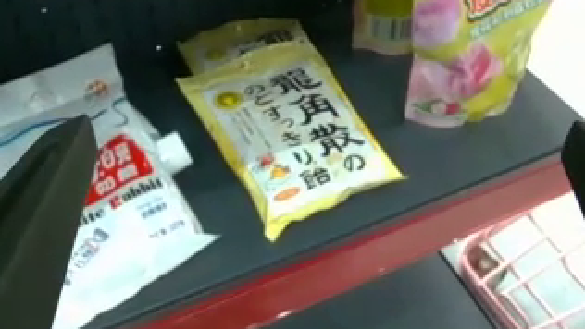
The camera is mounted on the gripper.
(1) How far would I have to move to get from the surface at column 173, row 298 to the surface at column 300, row 8 in a straight line? [centimeters] Roughly is fine.
Solution: 37 centimeters
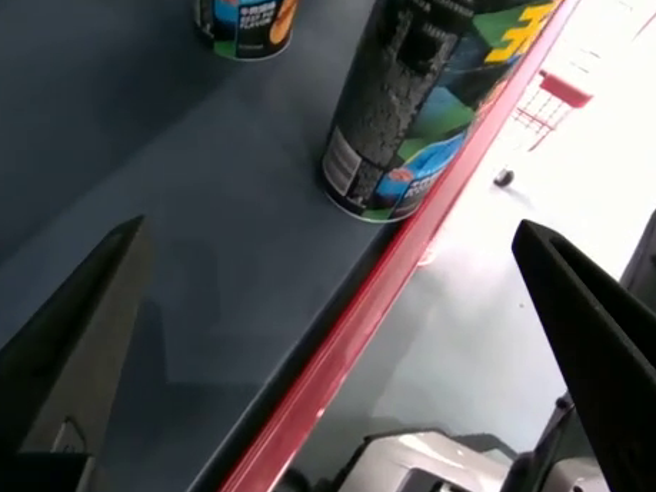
(2) How far would I have to move to get from the surface at column 480, row 302 to the surface at column 492, row 308 in a straight line? [centimeters] Roughly is fine.
Solution: 4 centimeters
